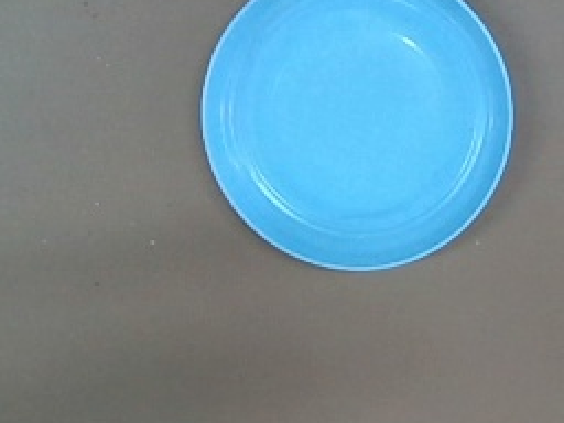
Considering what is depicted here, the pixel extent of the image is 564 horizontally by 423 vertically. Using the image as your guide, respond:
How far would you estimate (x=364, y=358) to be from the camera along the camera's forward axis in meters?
0.598

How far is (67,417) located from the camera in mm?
641

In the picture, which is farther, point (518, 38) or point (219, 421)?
point (219, 421)

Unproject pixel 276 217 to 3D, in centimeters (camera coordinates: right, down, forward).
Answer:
(-0.2, 0.4, 57.3)

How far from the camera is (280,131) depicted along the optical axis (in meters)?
0.565

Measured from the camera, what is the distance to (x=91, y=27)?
578 mm

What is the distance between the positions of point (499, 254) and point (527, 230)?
2.5cm

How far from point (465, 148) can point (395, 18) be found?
0.311ft

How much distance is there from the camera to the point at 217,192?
589mm

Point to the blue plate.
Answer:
[358,115]

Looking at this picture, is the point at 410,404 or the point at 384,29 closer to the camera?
the point at 384,29

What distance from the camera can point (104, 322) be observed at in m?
0.621

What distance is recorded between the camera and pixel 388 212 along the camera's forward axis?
1.853 ft

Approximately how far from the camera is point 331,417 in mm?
611

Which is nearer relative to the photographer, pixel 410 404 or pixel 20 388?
pixel 410 404

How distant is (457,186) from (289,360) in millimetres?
172

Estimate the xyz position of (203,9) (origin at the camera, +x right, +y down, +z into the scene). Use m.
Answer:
(-0.050, -0.131, 0.564)

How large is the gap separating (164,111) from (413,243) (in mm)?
188
